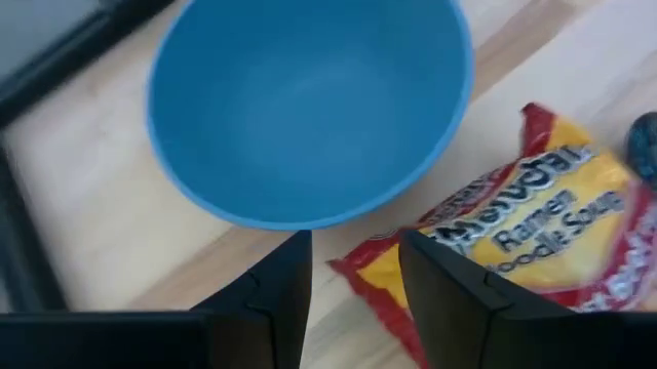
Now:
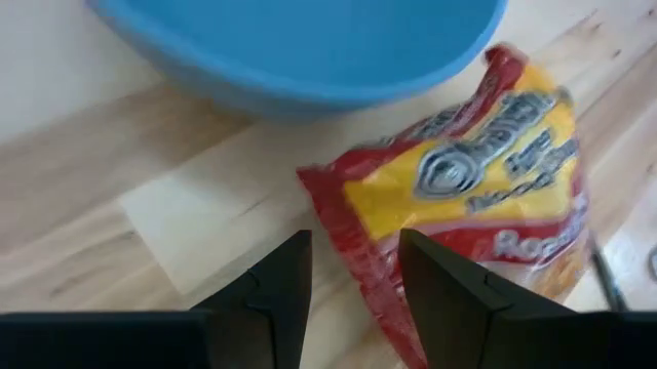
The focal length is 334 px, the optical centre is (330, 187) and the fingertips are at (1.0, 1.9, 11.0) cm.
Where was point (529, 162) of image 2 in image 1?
[524, 234]
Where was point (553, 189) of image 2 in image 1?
[563, 256]
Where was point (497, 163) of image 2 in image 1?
[485, 239]
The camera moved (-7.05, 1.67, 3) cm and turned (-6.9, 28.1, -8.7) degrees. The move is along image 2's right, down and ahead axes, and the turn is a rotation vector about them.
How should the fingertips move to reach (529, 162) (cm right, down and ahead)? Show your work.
Match in image 1: (524, 234)
Lens distortion: small
Corrected for the turn = (524, 234) rotated by (6.9, -28.1, 8.7) degrees = (336, 203)
Disparity in x = 336 - 529 = -193 px
Pixels from centre = 336 - 330 = 6 px
Depth = (focal length × move right - pixels from centre × move ahead) / disparity = (334 × (-7.05) - 6 × 3) / (-193) = (-2354.7 - 18) / (-193) = -2372.7 / (-193) = 12.3 cm
Right of the camera = (x - centre x) × depth / focal length = (529 - 330) × 12.3 / 334 = 7.3 cm
Down from the camera = (y - centre y) × depth / focal length = (162 - 187) × 12.3 / 334 = -0.9 cm
Offset = (right, down, depth) - fingertips = (7.3, -0.9, 12.3) - (1.0, 1.9, 11.0) = (6.3, -2.8, 1.3) cm
Between the fingers? no
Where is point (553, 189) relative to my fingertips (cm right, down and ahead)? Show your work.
Match in image 1: (563, 256)
Lens distortion: small
Corrected for the turn = (563, 256) rotated by (6.9, -28.1, 8.7) degrees = (361, 223)
Disparity in x = 361 - 553 = -192 px
Pixels from centre = 361 - 330 = 31 px
Depth = (focal length × move right - pixels from centre × move ahead) / disparity = (334 × (-7.05) - 31 × 3) / (-192) = (-2354.7 - 93) / (-192) = -2447.7 / (-192) = 12.7 cm
Right of the camera = (x - centre x) × depth / focal length = (553 - 330) × 12.7 / 334 = 8.5 cm
Down from the camera = (y - centre y) × depth / focal length = (189 - 187) × 12.7 / 334 = 0.1 cm
Offset = (right, down, depth) - fingertips = (8.5, 0.1, 12.7) - (1.0, 1.9, 11.0) = (7.5, -1.8, 1.7) cm
Between the fingers? no
